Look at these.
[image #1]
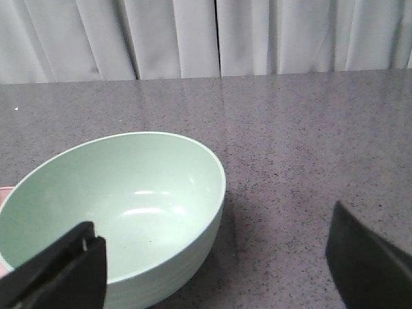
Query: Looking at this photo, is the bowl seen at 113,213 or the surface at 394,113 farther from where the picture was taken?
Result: The surface at 394,113.
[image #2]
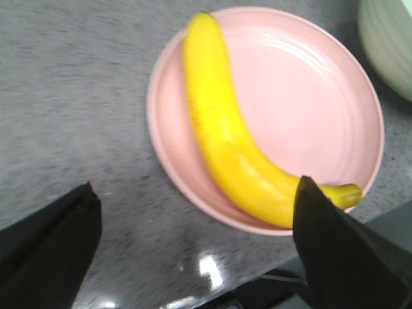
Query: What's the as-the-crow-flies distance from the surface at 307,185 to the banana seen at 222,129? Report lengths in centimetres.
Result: 11.7 centimeters.
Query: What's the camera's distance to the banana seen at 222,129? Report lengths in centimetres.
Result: 21.7 centimeters.
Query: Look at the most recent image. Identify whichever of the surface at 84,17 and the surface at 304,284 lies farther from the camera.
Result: The surface at 84,17.
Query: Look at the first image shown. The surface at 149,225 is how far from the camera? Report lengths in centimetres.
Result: 38.3 centimeters.
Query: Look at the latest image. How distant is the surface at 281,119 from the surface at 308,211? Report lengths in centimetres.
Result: 18.5 centimeters.
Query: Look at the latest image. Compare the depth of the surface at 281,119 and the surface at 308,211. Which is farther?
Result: The surface at 281,119.
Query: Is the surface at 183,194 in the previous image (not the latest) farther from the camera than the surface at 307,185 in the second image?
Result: Yes.
